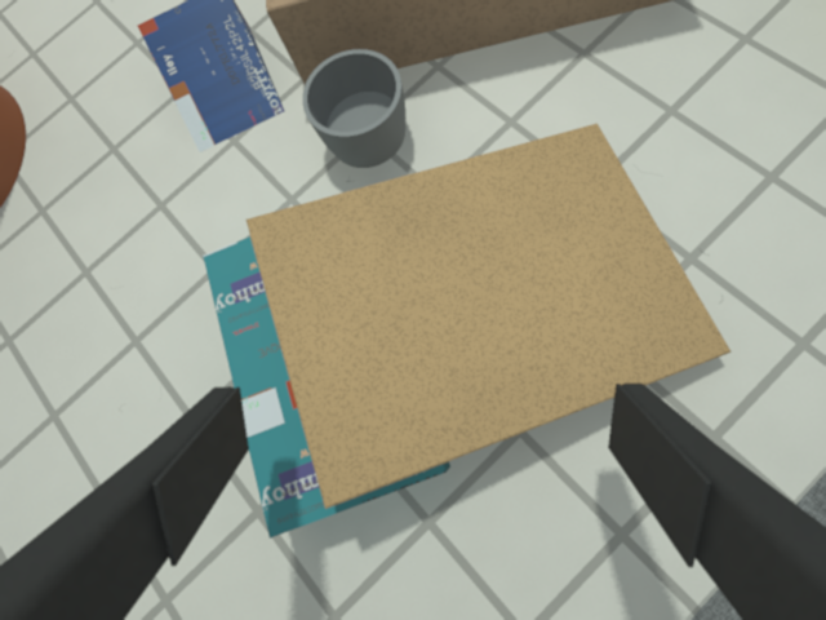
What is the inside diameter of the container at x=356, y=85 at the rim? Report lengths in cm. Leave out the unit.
3.2

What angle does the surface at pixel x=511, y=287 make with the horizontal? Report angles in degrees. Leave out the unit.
12

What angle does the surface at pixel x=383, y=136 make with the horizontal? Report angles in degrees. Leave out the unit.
87

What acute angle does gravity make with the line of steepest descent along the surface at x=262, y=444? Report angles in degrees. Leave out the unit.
90

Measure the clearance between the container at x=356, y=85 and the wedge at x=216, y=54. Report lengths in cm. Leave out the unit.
2.3

